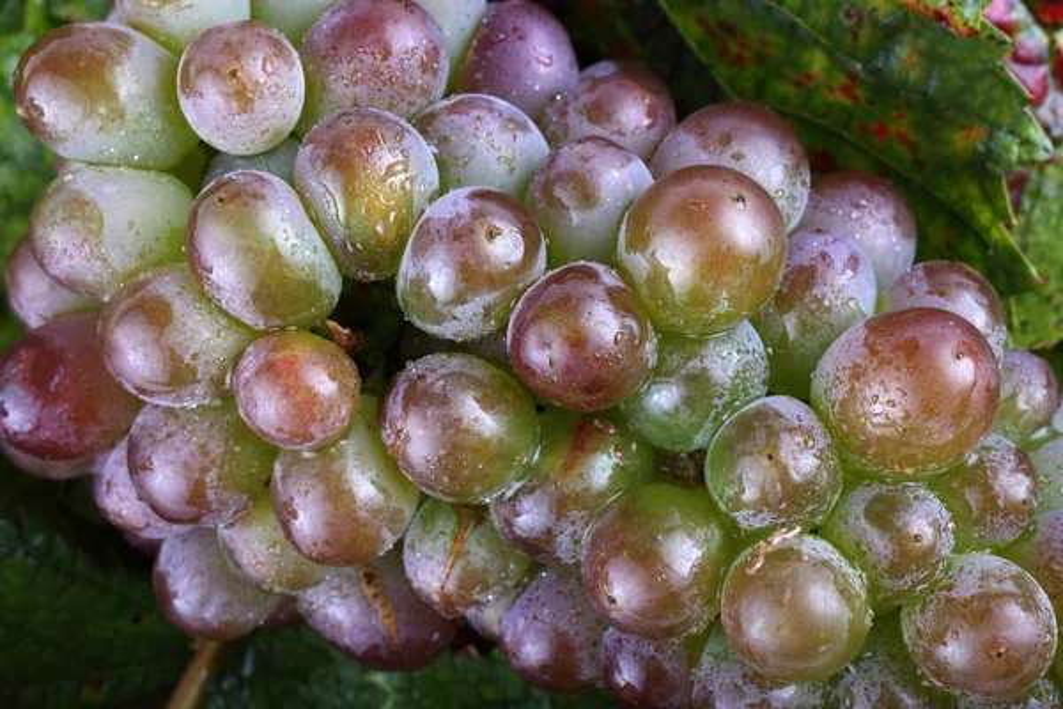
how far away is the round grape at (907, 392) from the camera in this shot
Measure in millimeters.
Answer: 150 mm.
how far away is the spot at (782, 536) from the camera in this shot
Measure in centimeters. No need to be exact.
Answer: 15 cm.
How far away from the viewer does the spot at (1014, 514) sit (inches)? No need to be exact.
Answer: 6 in.
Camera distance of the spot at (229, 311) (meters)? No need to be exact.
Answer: 0.16 m.
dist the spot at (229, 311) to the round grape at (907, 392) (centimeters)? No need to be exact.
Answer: 7 cm.
